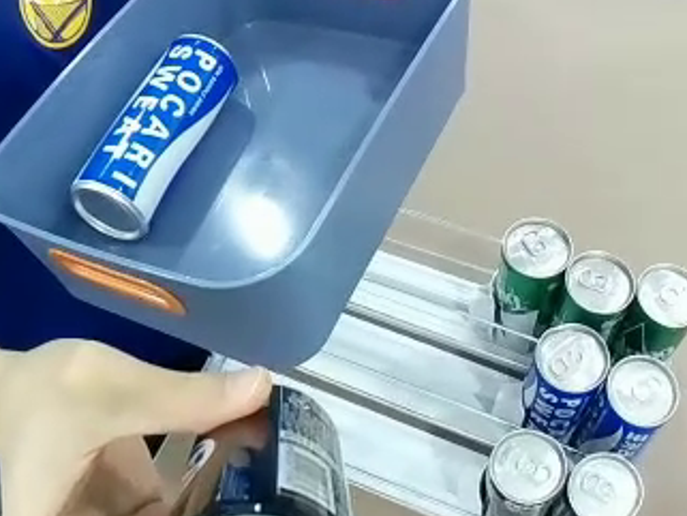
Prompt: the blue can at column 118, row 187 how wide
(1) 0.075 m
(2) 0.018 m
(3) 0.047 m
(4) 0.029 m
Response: 3

